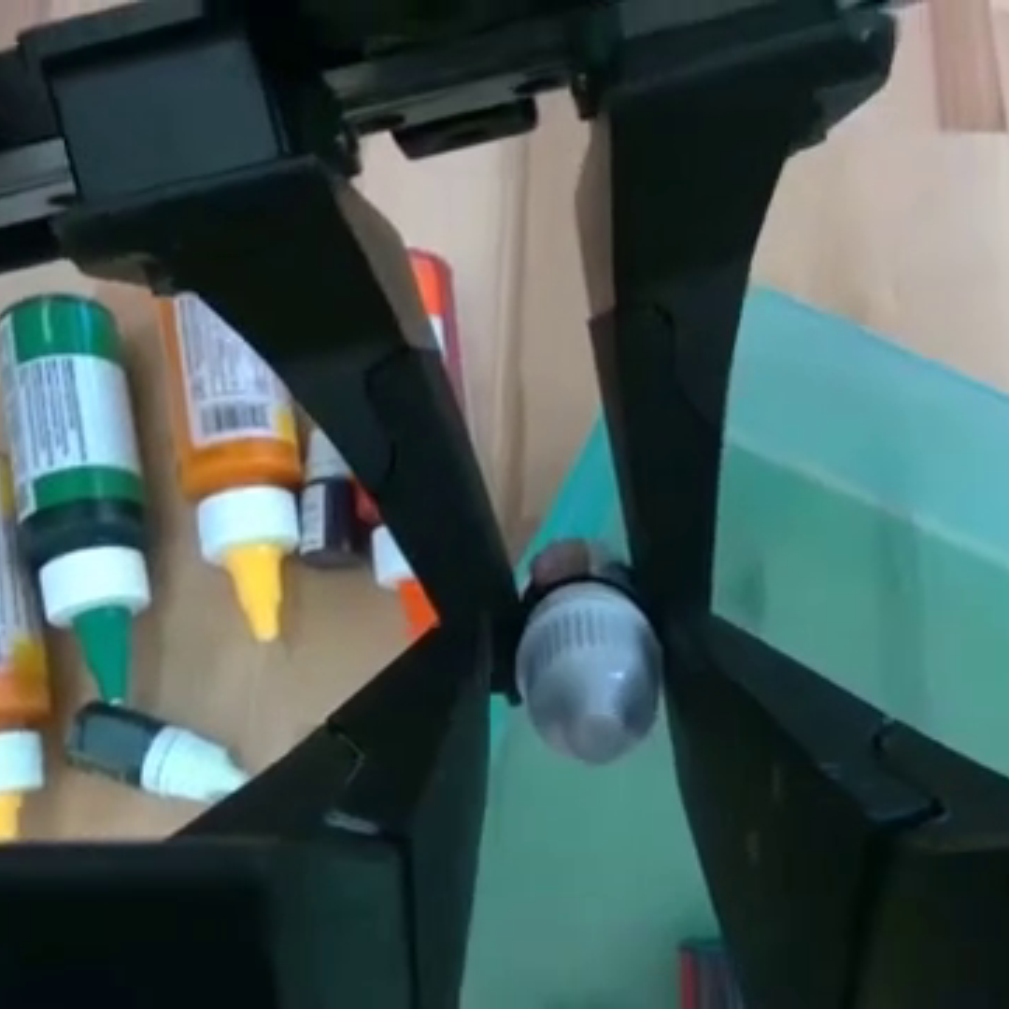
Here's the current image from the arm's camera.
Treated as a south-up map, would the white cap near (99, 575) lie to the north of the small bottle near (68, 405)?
Yes
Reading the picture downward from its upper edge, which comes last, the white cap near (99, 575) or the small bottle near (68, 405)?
The white cap
